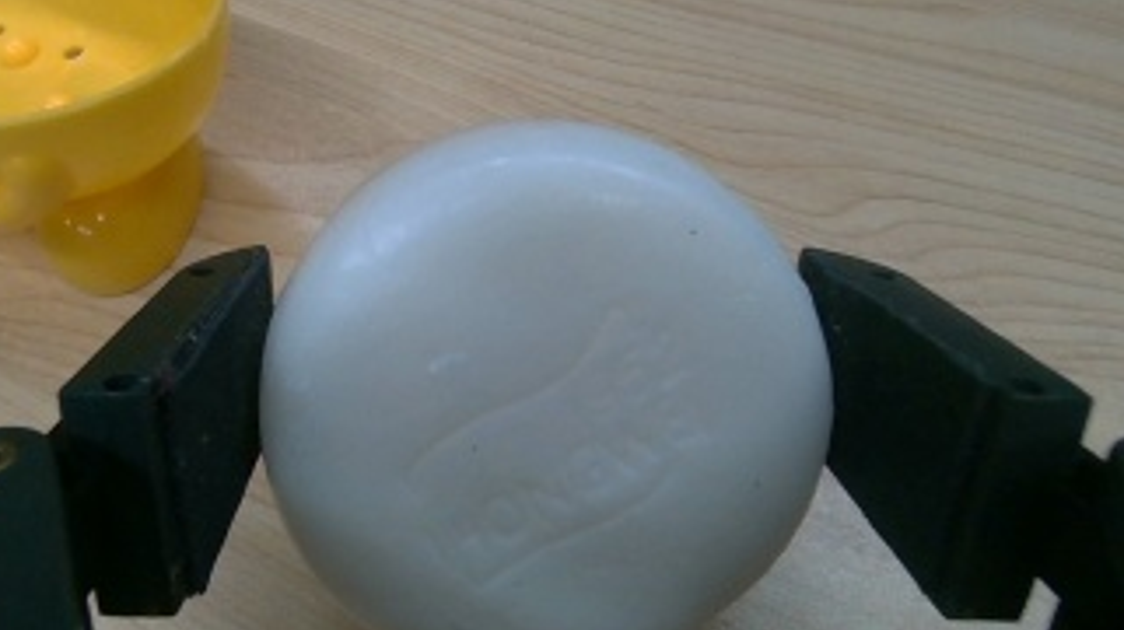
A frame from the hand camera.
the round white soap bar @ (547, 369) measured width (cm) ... 6
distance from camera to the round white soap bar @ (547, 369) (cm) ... 8
